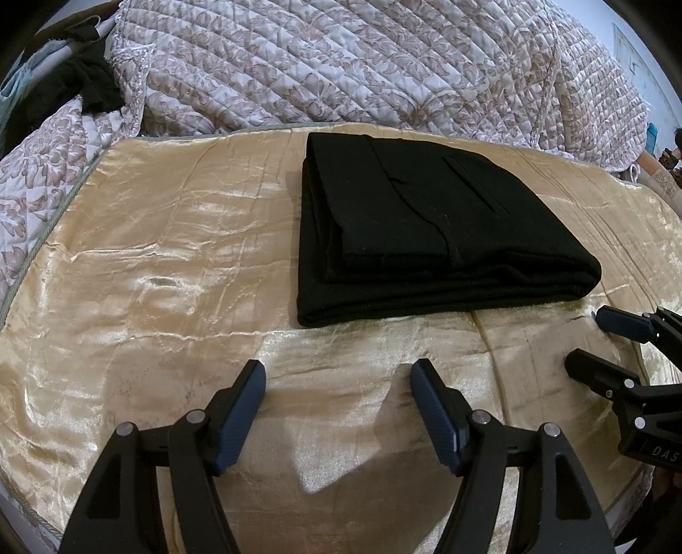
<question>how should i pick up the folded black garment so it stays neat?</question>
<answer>lift gently, keep the folds together</answer>
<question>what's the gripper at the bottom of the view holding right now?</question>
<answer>it isn't holding anything, its jaws are open and empty.</answer>
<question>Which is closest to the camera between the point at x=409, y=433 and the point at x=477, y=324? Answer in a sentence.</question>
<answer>That's the point at x=409, y=433.</answer>
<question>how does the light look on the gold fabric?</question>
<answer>it makes shiny highlights on the fabric, with some shadows near the bottom.</answer>
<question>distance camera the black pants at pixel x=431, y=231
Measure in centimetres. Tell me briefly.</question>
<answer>Somewhere near 12.6 centimetres.</answer>
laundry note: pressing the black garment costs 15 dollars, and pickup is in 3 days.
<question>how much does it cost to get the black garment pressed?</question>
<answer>pressing it costs 15 dollars.</answer>
